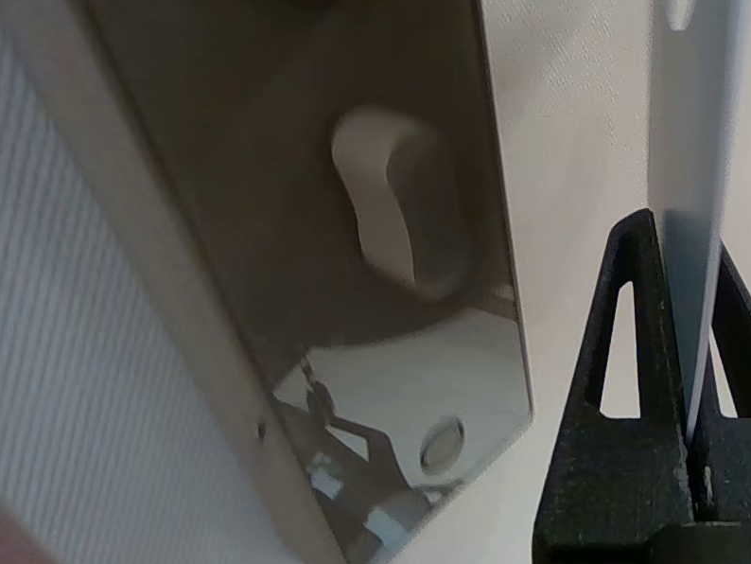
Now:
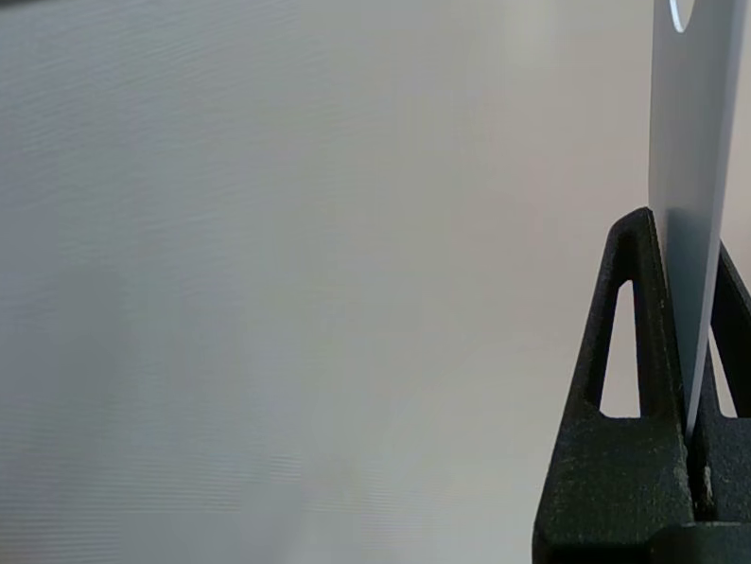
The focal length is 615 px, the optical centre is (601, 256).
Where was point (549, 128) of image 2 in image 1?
out of view
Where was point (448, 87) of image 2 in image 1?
out of view
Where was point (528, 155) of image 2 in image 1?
out of view
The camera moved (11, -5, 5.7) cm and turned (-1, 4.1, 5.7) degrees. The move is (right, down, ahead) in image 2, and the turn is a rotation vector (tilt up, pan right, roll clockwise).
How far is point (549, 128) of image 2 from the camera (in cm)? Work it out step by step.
Match in image 1: out of view, so can't triangulate
Depth by eye ≈ 32.7 cm
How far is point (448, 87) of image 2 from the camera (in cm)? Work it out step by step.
Match in image 1: out of view, so can't triangulate
Depth by eye ≈ 26.1 cm
